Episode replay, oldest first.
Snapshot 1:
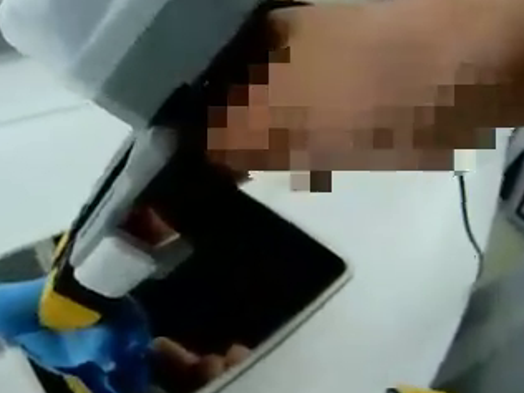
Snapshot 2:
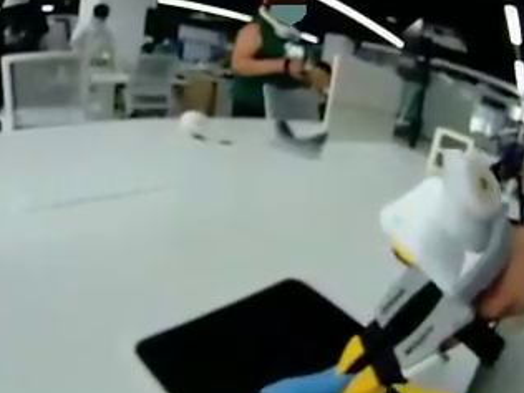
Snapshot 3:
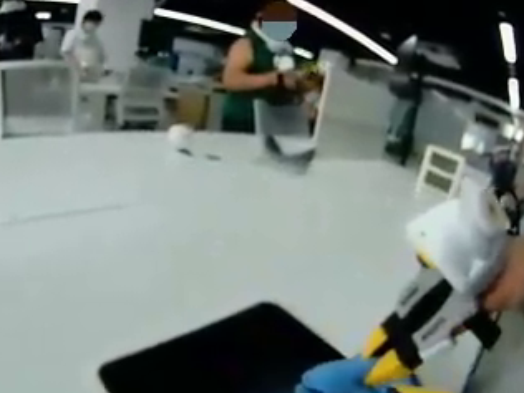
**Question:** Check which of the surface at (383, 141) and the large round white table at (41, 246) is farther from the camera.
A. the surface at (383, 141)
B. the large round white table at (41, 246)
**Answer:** A

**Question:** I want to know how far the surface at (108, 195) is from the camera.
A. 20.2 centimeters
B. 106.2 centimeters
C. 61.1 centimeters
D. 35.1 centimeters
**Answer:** C

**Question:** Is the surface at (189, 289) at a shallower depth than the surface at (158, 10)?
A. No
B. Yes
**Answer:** B

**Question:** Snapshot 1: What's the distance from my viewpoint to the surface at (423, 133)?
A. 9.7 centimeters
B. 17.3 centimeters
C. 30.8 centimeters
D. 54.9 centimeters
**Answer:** A

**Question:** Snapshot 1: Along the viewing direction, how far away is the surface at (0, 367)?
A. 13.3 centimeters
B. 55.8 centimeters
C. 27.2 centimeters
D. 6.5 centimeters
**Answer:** A

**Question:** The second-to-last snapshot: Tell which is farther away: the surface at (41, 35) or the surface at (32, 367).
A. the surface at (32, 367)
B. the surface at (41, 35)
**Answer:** B

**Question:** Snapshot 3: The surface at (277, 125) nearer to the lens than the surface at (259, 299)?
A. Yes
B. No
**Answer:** B

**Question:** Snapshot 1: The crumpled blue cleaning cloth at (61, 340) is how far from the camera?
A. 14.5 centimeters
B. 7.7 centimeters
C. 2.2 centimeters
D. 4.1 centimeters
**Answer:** A

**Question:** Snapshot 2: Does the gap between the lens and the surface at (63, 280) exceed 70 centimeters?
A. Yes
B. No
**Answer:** B

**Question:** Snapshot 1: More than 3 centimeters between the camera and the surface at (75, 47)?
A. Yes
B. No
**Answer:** A

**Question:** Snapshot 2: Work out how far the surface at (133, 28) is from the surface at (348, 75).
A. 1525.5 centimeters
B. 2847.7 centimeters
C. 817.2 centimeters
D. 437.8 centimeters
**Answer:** D

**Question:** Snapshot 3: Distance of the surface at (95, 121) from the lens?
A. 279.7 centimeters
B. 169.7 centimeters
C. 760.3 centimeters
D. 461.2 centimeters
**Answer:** A

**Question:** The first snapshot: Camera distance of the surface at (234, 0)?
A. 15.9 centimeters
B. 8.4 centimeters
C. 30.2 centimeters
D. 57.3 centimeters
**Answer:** B

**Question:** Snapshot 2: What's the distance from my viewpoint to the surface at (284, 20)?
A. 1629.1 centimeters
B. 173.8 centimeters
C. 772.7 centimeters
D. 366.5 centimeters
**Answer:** B

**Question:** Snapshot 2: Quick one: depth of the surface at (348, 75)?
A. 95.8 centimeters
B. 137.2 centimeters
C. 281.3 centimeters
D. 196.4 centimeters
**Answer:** B

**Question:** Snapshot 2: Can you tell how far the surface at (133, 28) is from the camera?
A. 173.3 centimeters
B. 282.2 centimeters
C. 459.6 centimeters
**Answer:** C

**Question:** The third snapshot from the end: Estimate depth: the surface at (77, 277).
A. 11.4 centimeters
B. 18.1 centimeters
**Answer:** A

